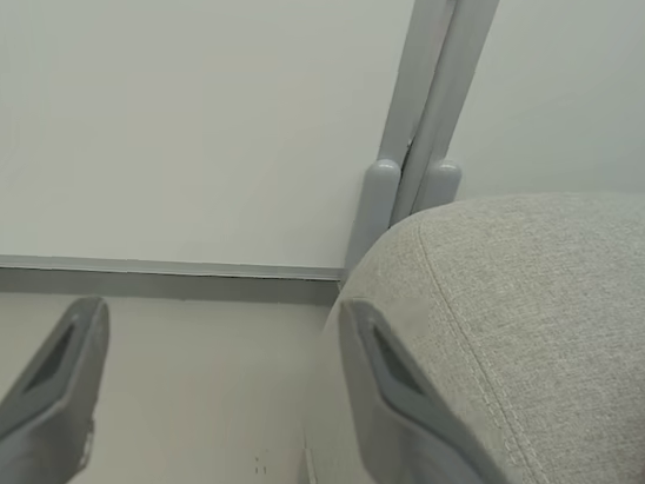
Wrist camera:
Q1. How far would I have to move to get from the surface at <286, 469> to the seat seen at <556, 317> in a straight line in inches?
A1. Roughly 14.6 inches.

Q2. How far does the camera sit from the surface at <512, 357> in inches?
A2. Maybe 11.9 inches.

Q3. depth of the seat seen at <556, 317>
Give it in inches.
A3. That's 12.5 inches.

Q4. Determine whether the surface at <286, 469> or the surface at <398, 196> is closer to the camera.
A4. Looks like the surface at <286, 469>.

